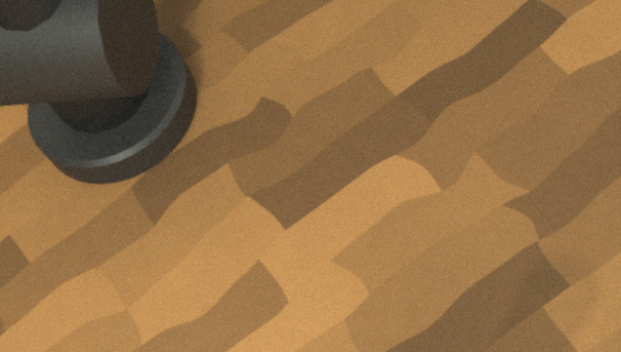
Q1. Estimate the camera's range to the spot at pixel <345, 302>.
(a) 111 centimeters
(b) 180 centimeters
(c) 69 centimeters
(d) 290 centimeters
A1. c

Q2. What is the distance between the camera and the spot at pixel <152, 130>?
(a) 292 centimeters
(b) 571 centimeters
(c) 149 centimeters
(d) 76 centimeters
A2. d

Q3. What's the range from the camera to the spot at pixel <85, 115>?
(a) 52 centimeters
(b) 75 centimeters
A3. b

